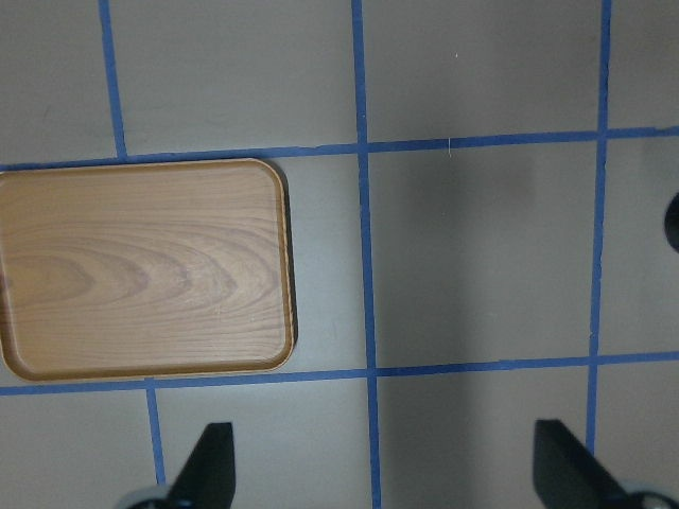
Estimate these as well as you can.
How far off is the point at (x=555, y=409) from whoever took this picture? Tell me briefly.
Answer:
Roughly 54.4 cm from the viewpoint.
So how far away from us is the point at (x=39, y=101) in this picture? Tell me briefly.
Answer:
Depth: 48.6 cm.
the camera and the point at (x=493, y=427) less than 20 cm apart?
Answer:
No
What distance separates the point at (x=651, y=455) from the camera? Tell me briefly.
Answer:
Roughly 55.4 cm from the viewpoint.
